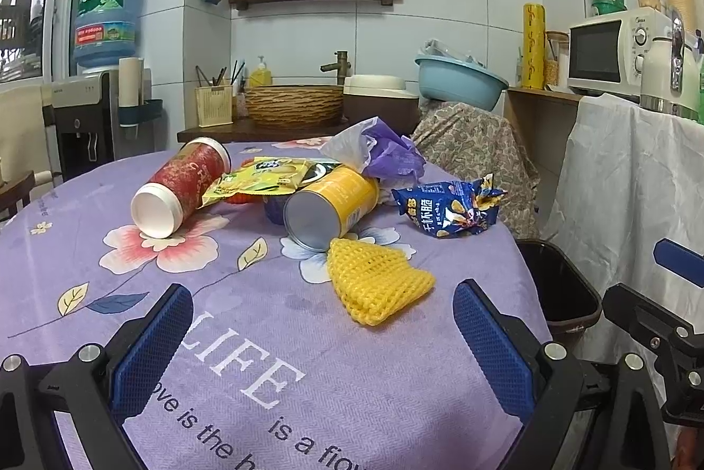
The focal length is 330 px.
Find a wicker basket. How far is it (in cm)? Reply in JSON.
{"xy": [273, 105], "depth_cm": 103.1}
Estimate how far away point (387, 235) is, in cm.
36.9
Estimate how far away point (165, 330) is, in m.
0.09
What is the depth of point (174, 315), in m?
0.09
